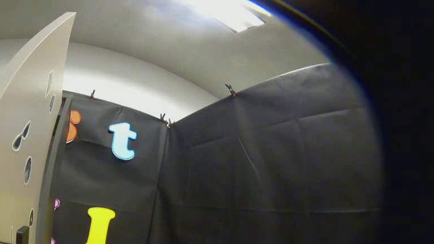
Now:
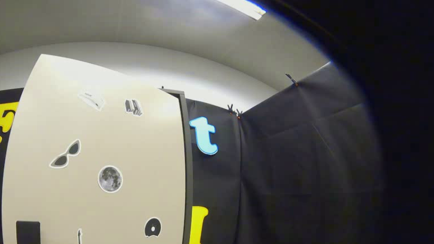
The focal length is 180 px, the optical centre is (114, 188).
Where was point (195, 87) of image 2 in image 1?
[136, 94]
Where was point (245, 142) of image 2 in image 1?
[168, 151]
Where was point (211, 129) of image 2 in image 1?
[132, 135]
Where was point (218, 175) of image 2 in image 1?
[131, 180]
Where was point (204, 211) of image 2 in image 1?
[111, 213]
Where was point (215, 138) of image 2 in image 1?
[134, 144]
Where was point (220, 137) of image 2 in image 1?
[140, 144]
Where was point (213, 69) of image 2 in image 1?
[161, 80]
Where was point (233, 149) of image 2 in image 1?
[154, 157]
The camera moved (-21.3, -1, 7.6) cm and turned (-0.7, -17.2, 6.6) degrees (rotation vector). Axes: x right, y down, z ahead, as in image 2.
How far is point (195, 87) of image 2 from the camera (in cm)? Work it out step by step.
Match in image 1: (136, 94)
Lens distortion: too large to triangulate
Estimated depth ≈ 110.1 cm
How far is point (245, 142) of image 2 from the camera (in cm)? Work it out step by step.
Match in image 1: (168, 151)
Lens distortion: too large to triangulate
Estimated depth ≈ 100.3 cm
